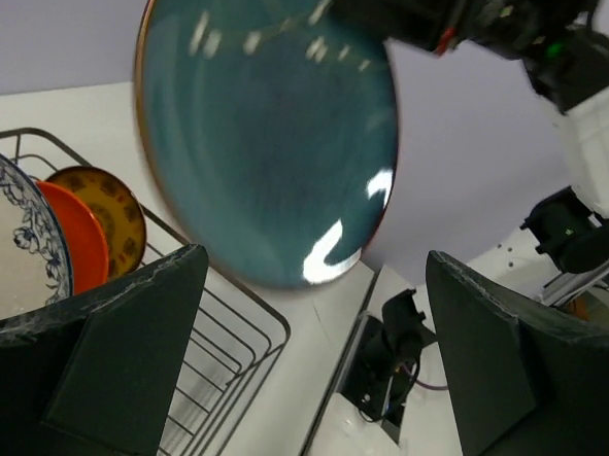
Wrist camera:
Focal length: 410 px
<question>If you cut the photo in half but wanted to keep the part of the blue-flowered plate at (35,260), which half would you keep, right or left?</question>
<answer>Left.</answer>
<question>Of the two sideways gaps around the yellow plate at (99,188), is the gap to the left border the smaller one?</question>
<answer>Yes.</answer>
